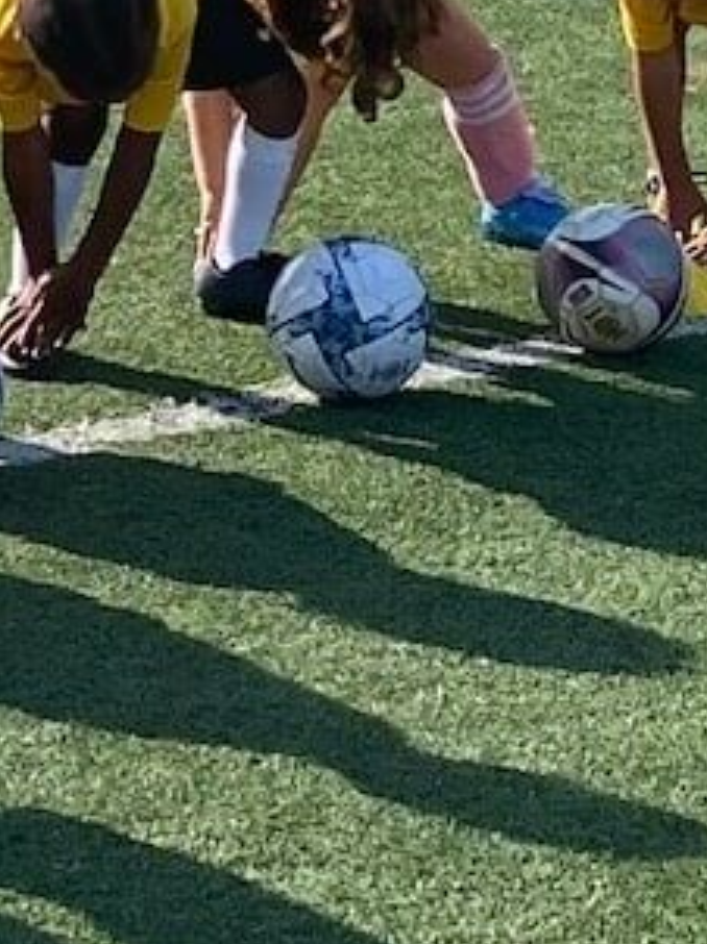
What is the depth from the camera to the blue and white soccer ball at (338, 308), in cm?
559.8
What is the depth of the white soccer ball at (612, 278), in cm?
585.2
